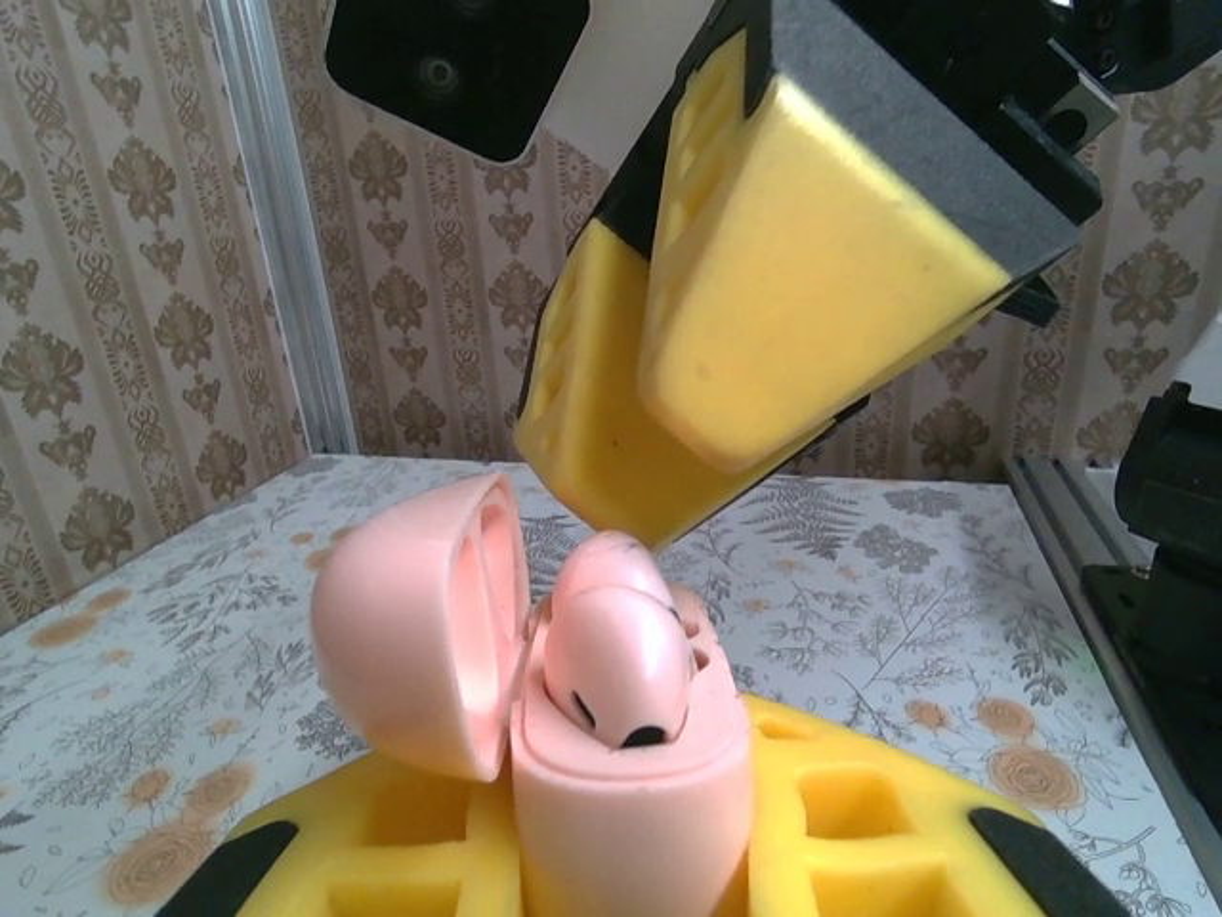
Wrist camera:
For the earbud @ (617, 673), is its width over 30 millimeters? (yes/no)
No
